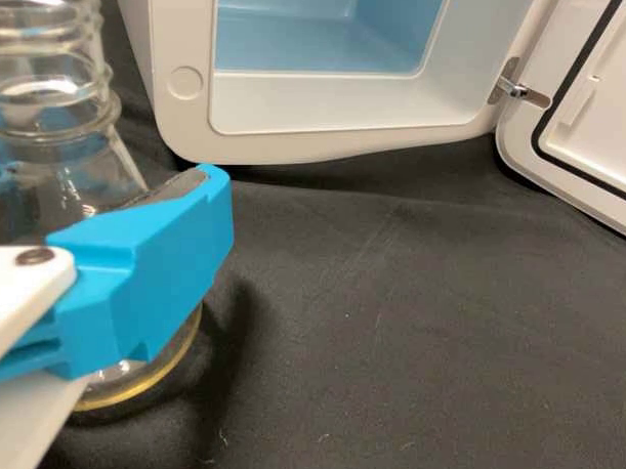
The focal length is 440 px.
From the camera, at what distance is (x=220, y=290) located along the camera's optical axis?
0.751ft

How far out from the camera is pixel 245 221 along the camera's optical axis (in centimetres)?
26.7

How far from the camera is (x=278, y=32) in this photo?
0.415 metres

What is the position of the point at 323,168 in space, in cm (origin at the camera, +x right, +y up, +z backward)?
(0.7, 4.7, -31.9)

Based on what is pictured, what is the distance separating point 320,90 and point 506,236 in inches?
6.75

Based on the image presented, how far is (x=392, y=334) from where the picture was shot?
0.228 metres

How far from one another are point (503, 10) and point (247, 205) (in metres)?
0.226

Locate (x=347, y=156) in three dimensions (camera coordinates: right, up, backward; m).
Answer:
(0.025, 0.056, -0.318)

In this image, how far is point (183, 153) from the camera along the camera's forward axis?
0.884 ft

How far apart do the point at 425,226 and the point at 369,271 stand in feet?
0.203

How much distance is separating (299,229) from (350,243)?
0.106ft

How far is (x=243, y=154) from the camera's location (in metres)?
0.287

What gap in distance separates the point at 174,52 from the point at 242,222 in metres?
0.098

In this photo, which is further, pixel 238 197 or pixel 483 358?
pixel 238 197

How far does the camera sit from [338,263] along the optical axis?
10.15 inches

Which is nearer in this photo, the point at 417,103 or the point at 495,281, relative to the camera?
the point at 495,281

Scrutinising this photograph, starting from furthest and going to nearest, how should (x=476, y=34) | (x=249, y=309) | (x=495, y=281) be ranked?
(x=476, y=34) → (x=495, y=281) → (x=249, y=309)

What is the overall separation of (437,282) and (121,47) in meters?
0.309

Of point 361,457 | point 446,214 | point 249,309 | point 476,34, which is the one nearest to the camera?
point 361,457

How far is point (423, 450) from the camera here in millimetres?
187

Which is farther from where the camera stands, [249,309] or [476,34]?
[476,34]

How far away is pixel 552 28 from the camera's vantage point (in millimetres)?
302

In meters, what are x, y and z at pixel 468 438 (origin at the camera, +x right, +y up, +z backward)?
(0.067, -0.088, -0.194)
